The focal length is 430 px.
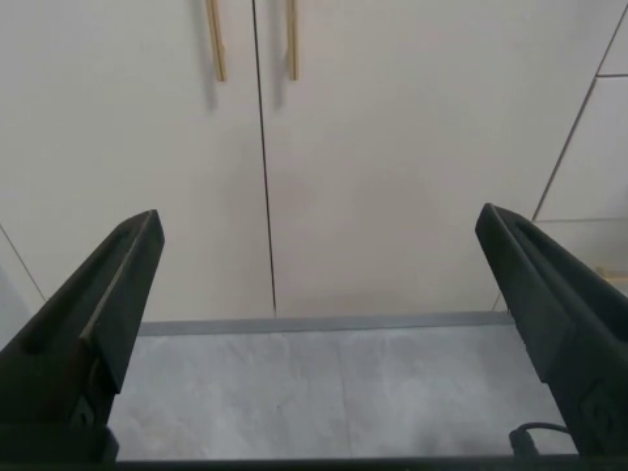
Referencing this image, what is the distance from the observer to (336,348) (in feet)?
2.793

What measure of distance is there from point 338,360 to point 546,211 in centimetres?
44.7

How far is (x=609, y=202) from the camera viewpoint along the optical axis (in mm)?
649

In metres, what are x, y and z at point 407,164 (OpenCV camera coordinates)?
(0.123, -0.096, 0.579)

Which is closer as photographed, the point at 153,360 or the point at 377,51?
the point at 377,51

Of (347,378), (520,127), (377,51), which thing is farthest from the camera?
(347,378)

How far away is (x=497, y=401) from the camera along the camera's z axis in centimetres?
77.4

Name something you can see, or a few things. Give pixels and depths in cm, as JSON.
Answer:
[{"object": "white double cupboard doors", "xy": [264, 144], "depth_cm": 54.3}]

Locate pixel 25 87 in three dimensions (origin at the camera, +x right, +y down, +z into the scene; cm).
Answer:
(-33.3, -17.1, 47.1)

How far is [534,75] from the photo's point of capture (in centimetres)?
51.4

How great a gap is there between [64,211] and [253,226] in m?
0.268

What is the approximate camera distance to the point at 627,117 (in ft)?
1.836

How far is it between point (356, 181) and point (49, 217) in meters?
0.440

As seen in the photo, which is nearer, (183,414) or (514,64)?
(514,64)

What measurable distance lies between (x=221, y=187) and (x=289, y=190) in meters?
0.093

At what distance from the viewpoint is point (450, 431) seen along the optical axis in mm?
730

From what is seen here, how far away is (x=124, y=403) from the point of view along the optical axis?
2.426 feet

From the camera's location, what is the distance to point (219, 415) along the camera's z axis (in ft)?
2.423
